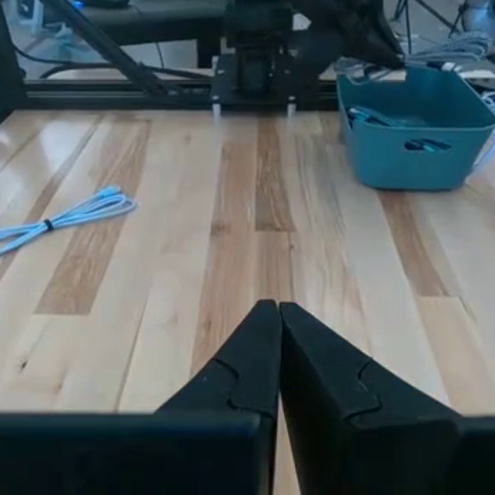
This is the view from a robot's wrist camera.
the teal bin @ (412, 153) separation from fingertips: 41.0cm
